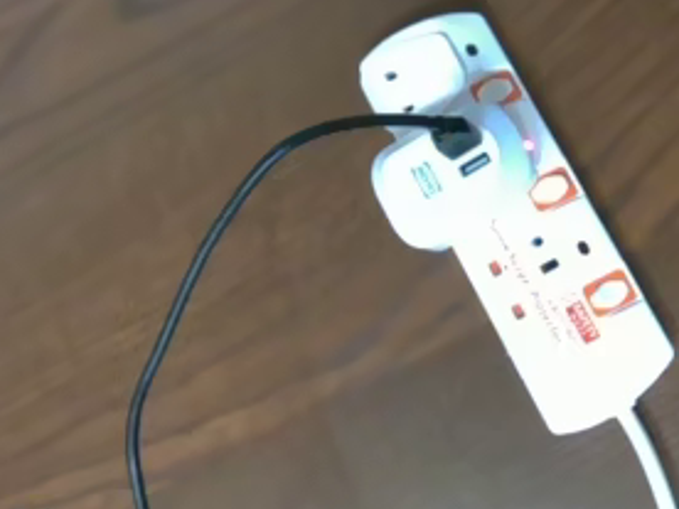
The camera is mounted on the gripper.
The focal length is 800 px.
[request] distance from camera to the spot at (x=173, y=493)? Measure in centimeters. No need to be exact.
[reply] 44 centimeters
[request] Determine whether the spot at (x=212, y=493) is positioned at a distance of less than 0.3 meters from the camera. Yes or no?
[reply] No
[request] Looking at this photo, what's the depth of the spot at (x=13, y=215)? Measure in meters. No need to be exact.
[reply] 0.49 meters
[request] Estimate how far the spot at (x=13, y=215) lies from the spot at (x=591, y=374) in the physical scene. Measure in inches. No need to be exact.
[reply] 14 inches
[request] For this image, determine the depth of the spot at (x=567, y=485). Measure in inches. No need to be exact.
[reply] 15 inches
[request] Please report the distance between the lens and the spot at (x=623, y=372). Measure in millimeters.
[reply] 342 millimeters
